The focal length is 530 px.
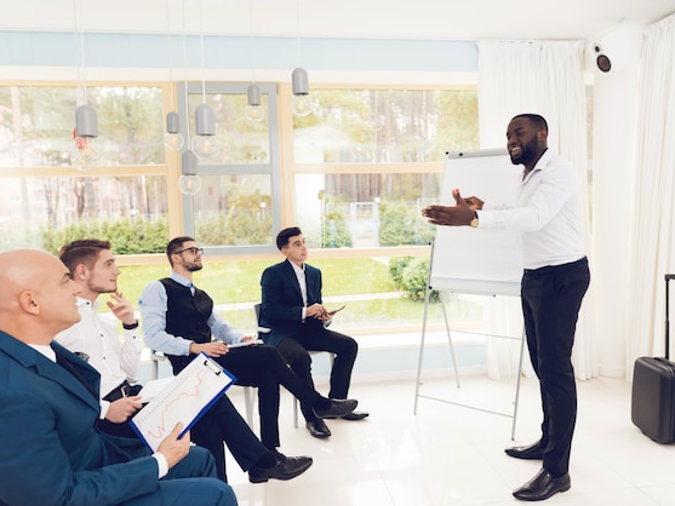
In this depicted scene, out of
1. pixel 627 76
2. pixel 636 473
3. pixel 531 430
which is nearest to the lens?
pixel 636 473

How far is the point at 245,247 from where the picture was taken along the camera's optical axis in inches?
170

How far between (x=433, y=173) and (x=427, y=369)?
5.55 feet

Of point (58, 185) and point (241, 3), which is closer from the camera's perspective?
point (241, 3)

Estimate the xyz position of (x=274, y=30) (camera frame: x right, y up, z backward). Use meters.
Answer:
(-0.47, 1.68, -4.00)

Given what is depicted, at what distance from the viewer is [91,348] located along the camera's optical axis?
7.47 ft

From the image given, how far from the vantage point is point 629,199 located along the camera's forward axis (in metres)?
4.22

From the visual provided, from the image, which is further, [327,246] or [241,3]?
[327,246]

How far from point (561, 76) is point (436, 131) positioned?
108cm

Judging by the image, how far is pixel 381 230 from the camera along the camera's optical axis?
4616 millimetres

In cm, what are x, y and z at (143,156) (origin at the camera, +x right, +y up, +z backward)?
(-156, 78, -429)

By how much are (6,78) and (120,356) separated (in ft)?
9.55

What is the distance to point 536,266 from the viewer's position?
2560mm

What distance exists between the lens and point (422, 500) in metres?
2.55

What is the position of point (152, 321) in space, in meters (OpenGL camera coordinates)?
(-0.99, -0.37, -2.86)

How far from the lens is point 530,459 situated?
2.93 m

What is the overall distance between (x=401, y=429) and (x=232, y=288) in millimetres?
1926

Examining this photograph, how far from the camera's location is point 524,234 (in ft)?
8.61

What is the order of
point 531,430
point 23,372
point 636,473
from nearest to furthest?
1. point 23,372
2. point 636,473
3. point 531,430

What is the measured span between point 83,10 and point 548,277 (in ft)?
11.0

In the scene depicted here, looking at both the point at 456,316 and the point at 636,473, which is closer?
the point at 636,473

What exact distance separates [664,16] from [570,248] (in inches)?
98.9

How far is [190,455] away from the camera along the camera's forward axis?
1.92m
